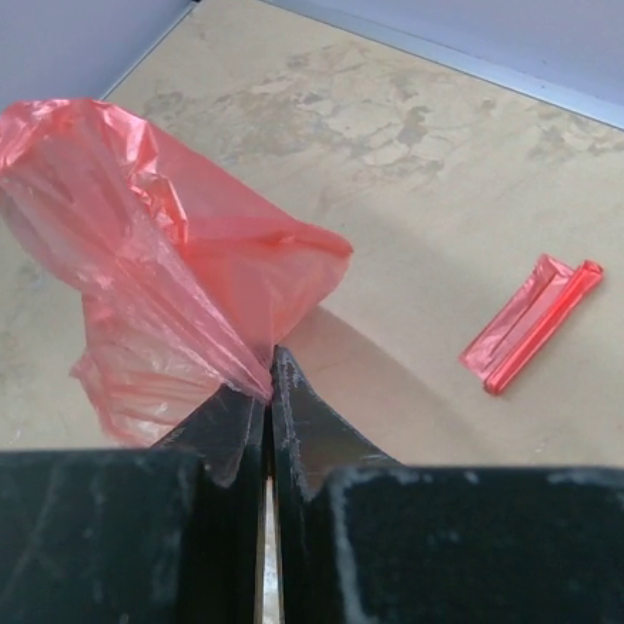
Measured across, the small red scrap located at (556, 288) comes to 4.2 centimeters.
